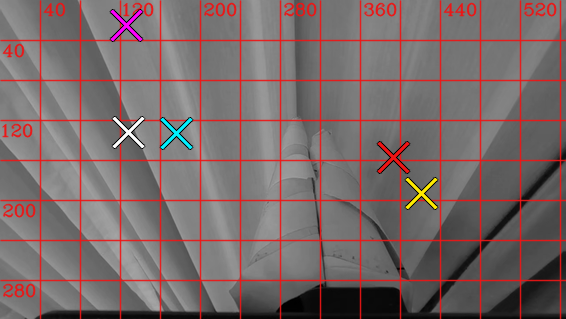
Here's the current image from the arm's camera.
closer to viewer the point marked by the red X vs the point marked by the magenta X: point marked by the magenta X
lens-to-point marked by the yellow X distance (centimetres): 45.1
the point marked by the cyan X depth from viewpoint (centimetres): 41.5
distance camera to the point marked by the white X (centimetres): 44.7
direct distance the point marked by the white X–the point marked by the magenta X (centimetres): 17.1
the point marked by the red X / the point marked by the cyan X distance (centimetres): 32.1
